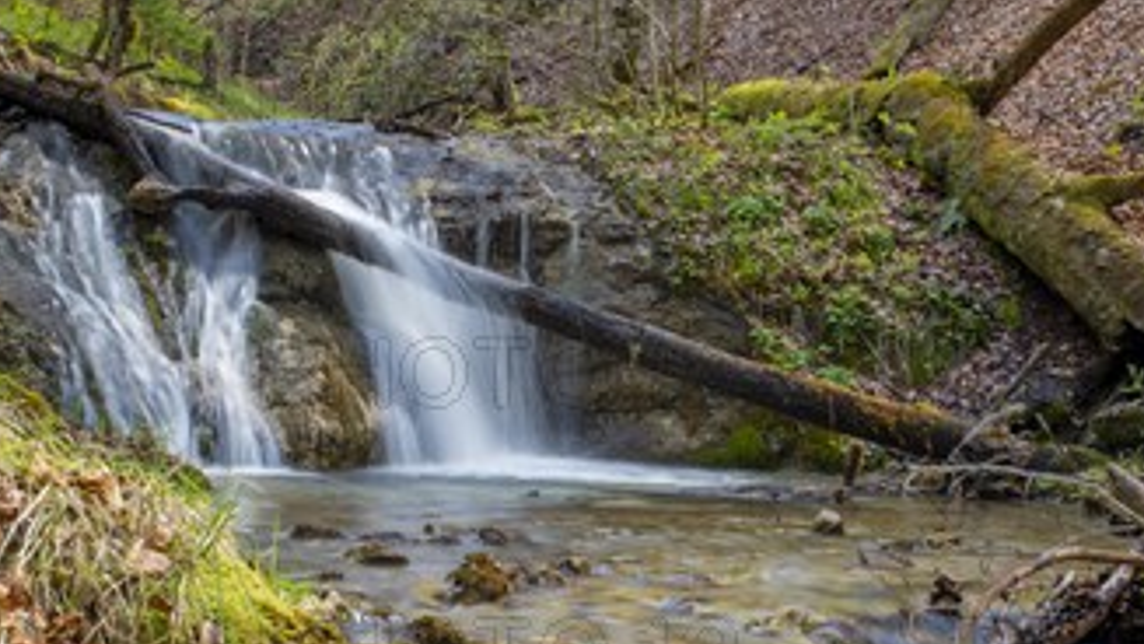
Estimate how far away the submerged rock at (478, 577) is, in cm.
555.1
